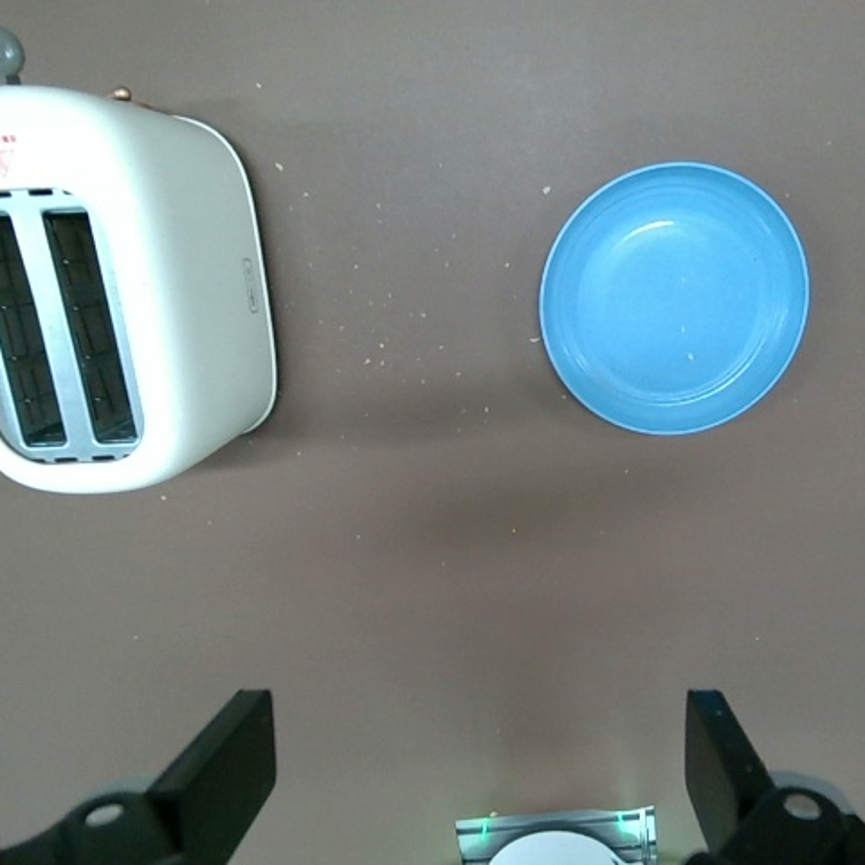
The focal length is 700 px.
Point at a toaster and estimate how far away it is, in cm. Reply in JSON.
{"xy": [110, 325], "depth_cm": 41.4}
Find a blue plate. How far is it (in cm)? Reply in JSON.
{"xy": [674, 287], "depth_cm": 52.7}
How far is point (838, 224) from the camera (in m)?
0.520
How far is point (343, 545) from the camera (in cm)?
59.5
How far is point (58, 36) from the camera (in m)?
0.481
